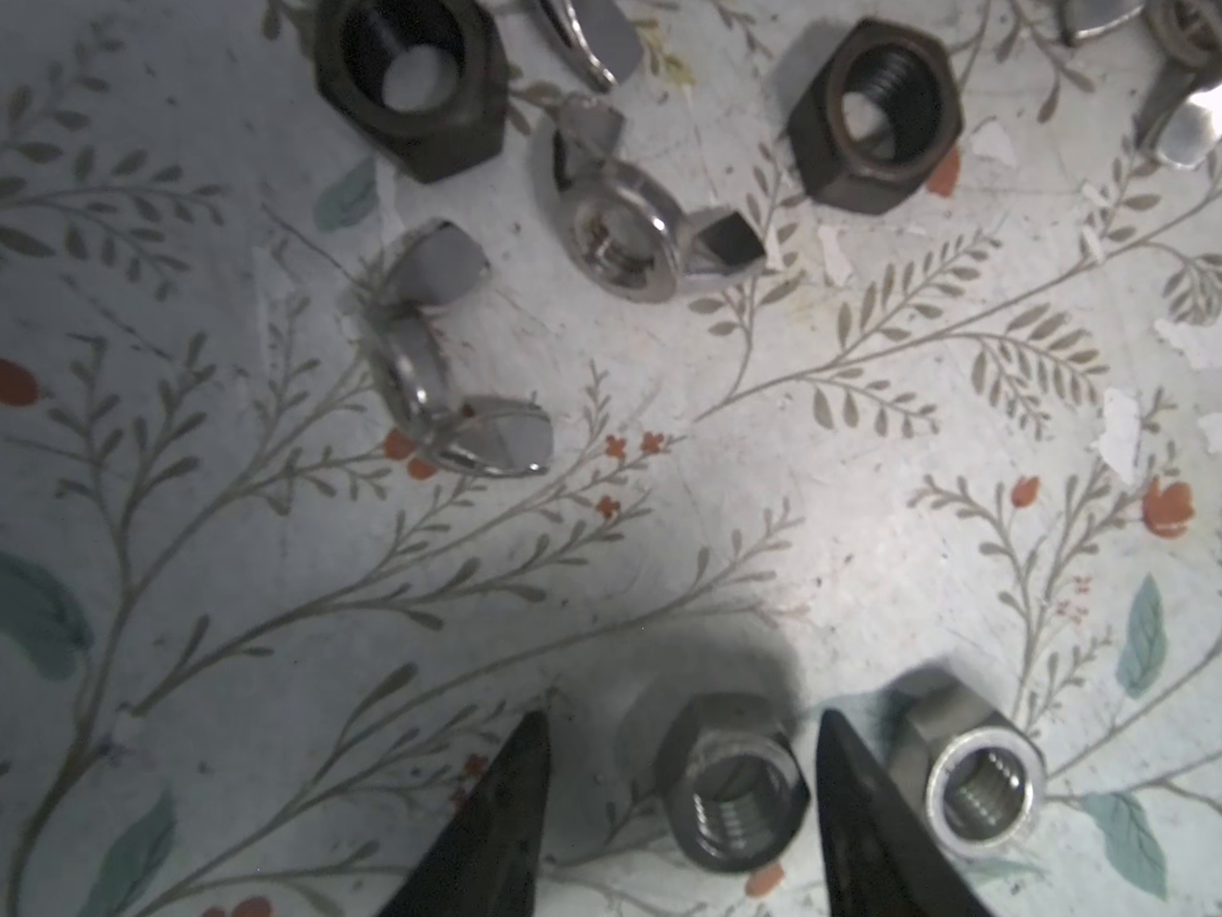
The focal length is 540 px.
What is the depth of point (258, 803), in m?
0.090
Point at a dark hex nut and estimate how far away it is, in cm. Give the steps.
Pixel: (393, 4)
Edges: (357, 127), (475, 0)
Span in the image = √((475 − 357)² + (127 − 0)²) = 173 px
True span ≈ 2.3 cm
Distance from the camera = focal length × true span ÷ span in the image = 540 × 2.3 ÷ 173 = 7.2 cm
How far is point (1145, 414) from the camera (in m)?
0.107
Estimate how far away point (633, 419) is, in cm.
9.4
